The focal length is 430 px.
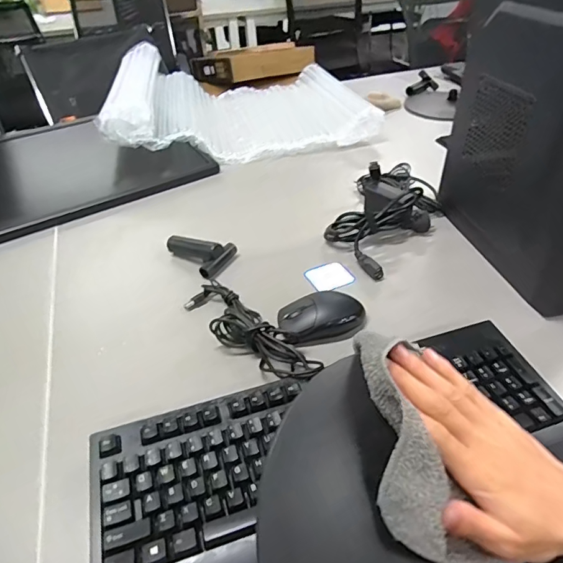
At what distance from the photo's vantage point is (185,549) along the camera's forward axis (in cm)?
33.8

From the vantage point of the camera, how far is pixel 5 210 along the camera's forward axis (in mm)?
1057

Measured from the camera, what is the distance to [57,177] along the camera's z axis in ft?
3.612

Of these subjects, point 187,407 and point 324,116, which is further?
point 324,116

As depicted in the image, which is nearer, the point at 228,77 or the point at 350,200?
the point at 350,200

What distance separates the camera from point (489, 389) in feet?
1.427

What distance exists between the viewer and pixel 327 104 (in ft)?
3.525

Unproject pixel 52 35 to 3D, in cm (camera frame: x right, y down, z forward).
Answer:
(-113.0, -121.6, 213.0)

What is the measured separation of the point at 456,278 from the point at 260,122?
2.175 ft

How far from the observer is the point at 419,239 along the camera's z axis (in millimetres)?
696

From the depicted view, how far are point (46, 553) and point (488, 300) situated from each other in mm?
581

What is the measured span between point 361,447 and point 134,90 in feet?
3.047

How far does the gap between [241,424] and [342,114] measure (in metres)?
0.824

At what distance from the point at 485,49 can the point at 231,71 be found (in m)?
2.028

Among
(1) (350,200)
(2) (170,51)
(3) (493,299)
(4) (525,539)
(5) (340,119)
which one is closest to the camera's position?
(4) (525,539)

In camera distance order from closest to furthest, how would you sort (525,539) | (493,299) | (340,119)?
1. (525,539)
2. (493,299)
3. (340,119)

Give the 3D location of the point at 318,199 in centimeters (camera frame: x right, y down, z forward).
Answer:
(7.0, -15.5, 82.0)

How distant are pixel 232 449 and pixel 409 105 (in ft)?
3.653

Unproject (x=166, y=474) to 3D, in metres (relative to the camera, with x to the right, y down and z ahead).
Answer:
(-0.101, 0.169, 0.379)

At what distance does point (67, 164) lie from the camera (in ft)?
3.623

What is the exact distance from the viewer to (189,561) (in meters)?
0.336

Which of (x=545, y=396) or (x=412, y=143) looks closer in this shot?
(x=545, y=396)

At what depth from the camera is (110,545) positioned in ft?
1.114
